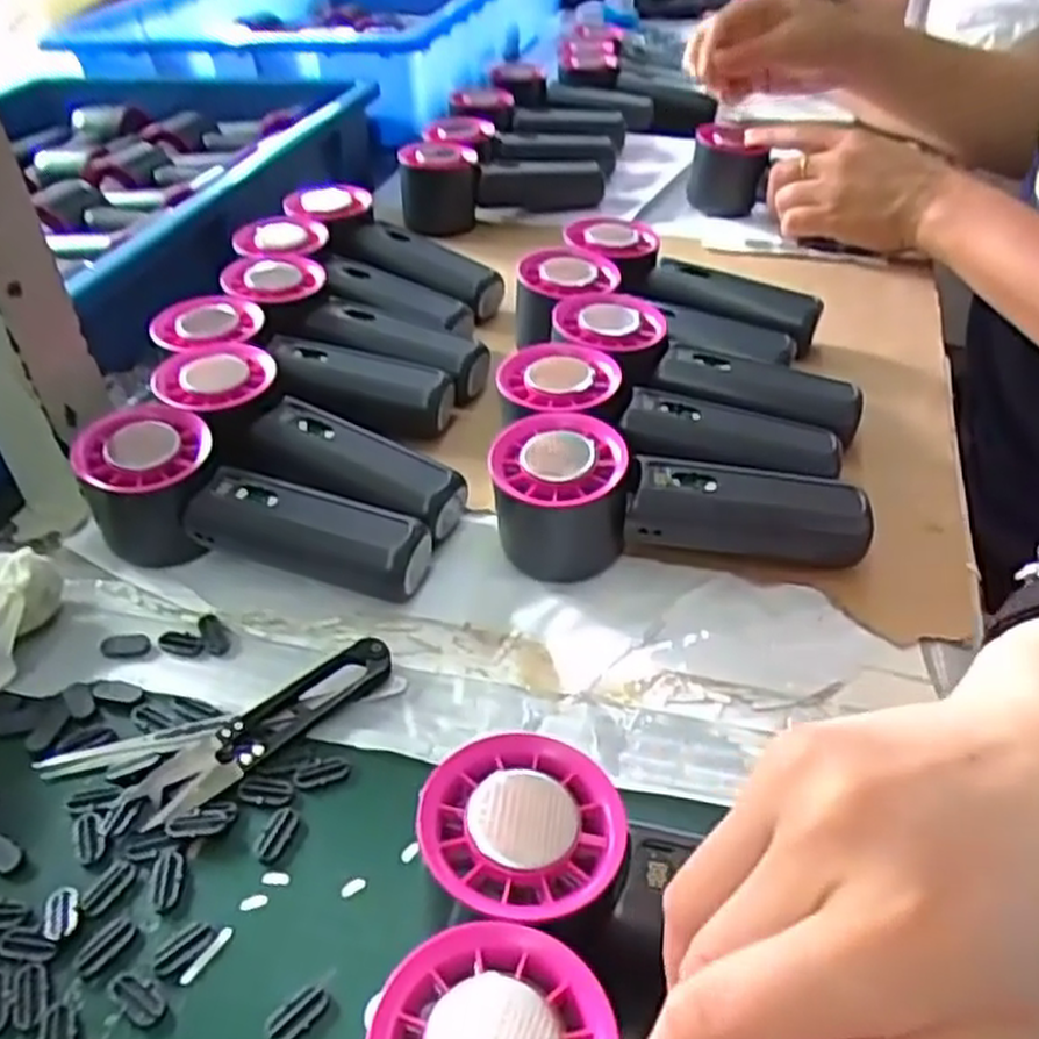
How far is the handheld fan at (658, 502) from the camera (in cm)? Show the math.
Opposite edges: (495, 514), (863, 493)
Physical span ~ 15.9 cm
Span in the image = sqrt((863 - 495)**2 + (514 - 493)**2) = 369 px
Focal length ~ 910 px
Depth = focal length * physical span / span in the image = 910 * 15.9 / 369 = 39.2 cm
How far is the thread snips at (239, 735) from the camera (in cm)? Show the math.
Opposite edges: (142, 827), (390, 660)
Physical span ~ 11.3 cm
Span in the image = sqrt((390 - 142)**2 + (827 - 660)**2) = 299 px
Depth = focal length * physical span / span in the image = 910 * 11.3 / 299 = 34.4 cm
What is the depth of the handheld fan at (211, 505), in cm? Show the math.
Opposite edges: (76, 439), (411, 596)
Physical span ~ 16.0 cm
Span in the image = sqrt((411 - 76)**2 + (596 - 439)**2) = 370 px
Depth = focal length * physical span / span in the image = 910 * 16.0 / 370 = 39.4 cm
